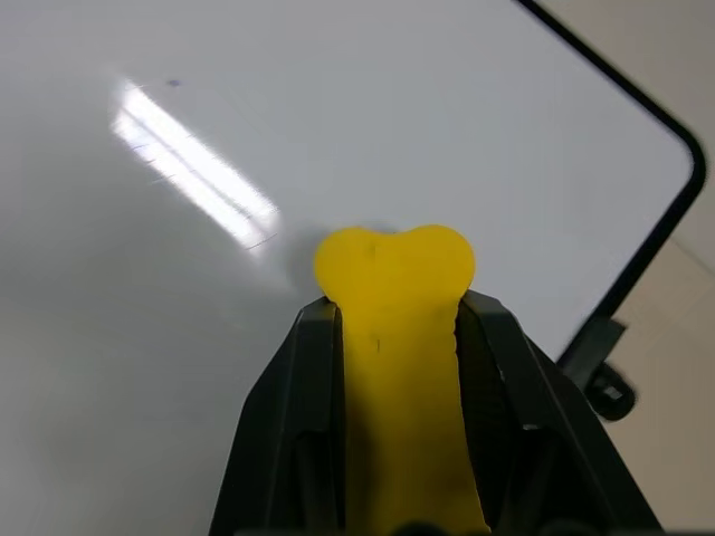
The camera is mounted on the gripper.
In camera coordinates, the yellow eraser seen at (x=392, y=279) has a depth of 9.5 centimeters.
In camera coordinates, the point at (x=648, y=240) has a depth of 12.9 centimeters.
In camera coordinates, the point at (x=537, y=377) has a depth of 6.9 centimeters.
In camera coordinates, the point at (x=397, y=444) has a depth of 8.5 centimeters.
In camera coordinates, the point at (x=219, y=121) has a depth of 11.9 centimeters.
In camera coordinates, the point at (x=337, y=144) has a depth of 12.2 centimeters.
